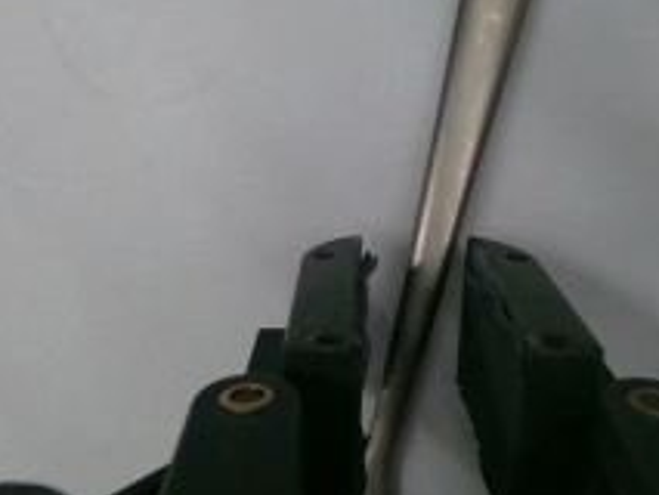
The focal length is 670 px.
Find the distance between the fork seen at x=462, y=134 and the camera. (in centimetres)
Close to 10.8 centimetres.

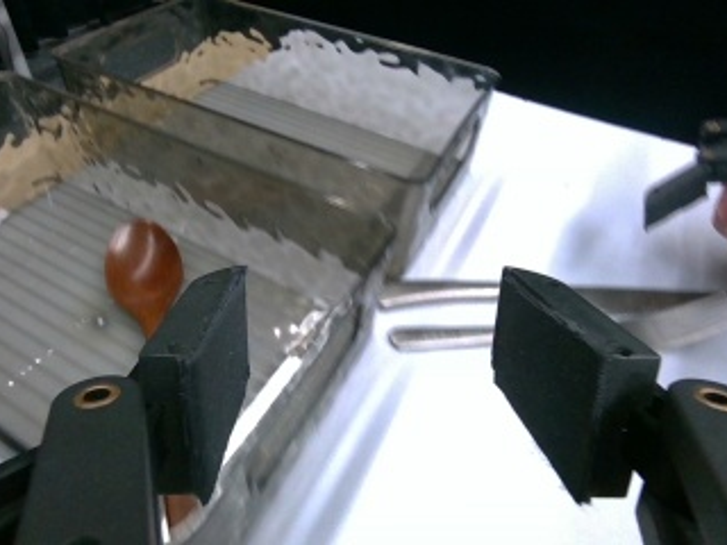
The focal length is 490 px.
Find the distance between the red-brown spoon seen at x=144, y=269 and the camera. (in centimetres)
Close to 25.6 centimetres.

